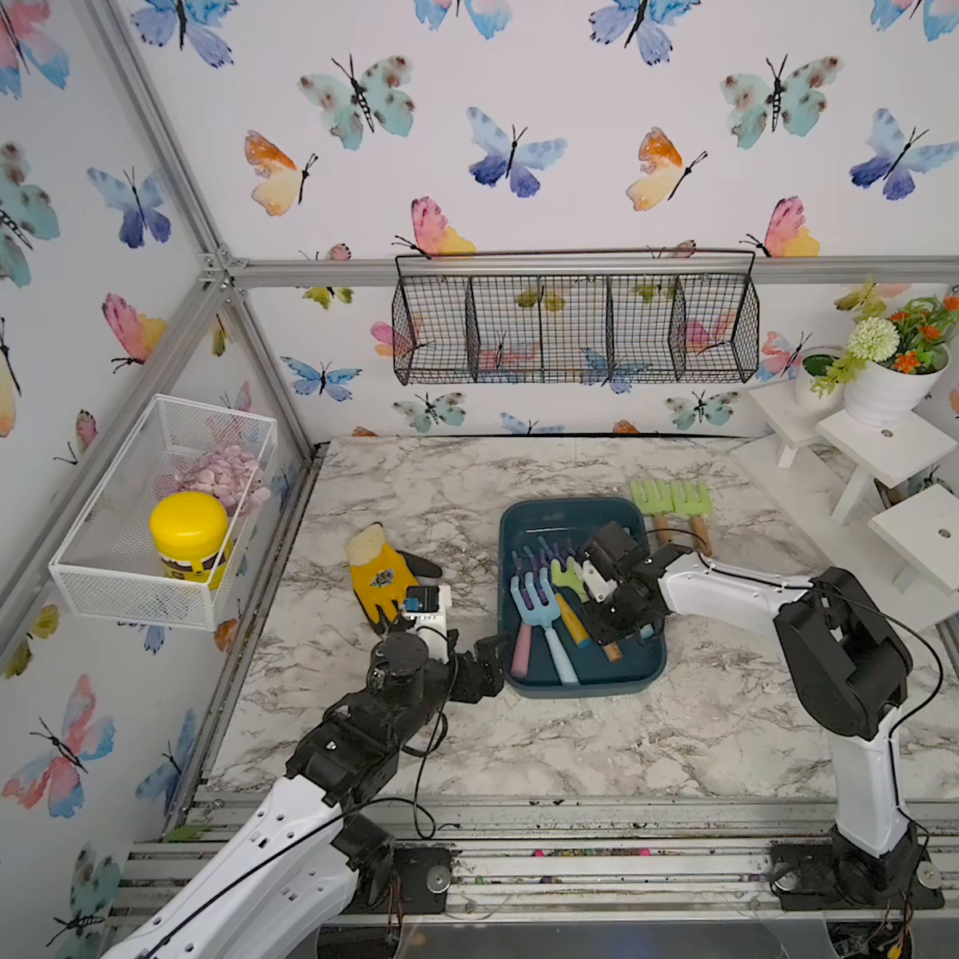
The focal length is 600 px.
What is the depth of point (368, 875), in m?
0.66
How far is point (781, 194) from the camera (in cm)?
90.5
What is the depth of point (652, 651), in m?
0.93
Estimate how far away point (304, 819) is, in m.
0.52
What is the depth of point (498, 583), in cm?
95.4
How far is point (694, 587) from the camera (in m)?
0.66
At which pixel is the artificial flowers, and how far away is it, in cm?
(915, 339), 84.3 cm
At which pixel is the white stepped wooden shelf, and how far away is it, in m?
(909, 553), 0.882 m
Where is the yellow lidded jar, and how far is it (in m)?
(189, 527), 0.645 m
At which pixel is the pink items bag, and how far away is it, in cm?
(233, 475), 70.5 cm
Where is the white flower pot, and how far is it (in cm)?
(884, 395), 89.4 cm
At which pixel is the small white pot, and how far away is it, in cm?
(809, 363), 104.3 cm
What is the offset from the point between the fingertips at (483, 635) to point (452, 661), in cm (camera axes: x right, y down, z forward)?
-2.1, 0.7, -10.5
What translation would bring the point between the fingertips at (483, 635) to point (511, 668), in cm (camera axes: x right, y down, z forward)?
2.9, 7.3, 11.0
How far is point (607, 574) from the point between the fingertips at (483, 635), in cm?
18.5
